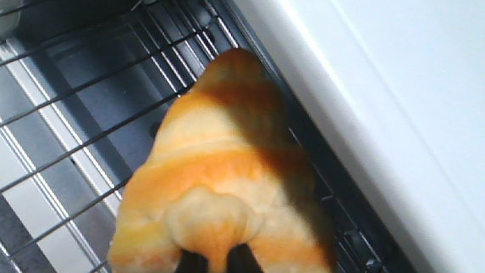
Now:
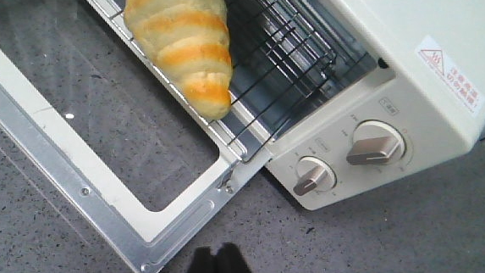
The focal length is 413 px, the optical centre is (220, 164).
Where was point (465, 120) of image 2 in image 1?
out of view
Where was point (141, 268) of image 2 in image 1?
out of view
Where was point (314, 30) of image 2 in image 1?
[360, 219]
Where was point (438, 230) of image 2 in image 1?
out of view
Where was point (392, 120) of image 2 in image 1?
out of view
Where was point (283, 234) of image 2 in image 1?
out of view
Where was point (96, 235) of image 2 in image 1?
out of view
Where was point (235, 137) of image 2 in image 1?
out of view
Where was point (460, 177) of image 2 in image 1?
out of view
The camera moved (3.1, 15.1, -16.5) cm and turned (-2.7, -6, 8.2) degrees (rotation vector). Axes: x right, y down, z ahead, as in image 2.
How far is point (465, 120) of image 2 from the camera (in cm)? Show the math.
In image 1: out of view, so can't triangulate
Depth by eye ≈ 25.3 cm
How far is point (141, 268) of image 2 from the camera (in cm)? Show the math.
In image 1: out of view, so can't triangulate
Depth by eye ≈ 31.3 cm
